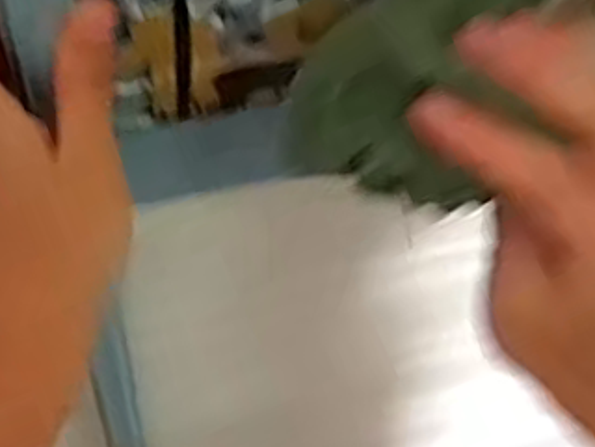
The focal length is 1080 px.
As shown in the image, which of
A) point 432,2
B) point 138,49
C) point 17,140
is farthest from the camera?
point 138,49

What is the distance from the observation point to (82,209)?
0.334m

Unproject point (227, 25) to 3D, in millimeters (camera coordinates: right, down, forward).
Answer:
(-24, -67, 364)

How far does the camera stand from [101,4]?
1.071ft

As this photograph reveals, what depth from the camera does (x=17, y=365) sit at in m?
0.315

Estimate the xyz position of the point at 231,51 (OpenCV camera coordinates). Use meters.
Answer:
(-0.023, -0.060, 0.376)

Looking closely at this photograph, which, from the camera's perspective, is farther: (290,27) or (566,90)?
(290,27)

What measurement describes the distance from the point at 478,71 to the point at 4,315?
0.157 metres

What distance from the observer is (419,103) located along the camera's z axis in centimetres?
29.9

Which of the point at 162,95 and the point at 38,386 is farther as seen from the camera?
the point at 162,95

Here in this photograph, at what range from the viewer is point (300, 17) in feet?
1.222

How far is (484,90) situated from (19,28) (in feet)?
0.458

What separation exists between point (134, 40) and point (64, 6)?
44 millimetres

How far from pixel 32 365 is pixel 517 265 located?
14.8 centimetres

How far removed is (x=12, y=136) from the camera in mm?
329

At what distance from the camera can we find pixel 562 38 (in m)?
0.314

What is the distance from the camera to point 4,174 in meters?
0.330

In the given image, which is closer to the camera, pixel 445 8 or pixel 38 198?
pixel 445 8

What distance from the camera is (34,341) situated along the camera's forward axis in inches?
12.58

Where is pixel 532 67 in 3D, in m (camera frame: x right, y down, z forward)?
(0.065, -0.043, 0.304)

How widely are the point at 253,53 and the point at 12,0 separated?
0.096m

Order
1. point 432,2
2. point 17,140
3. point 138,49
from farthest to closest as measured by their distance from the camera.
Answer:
point 138,49, point 17,140, point 432,2
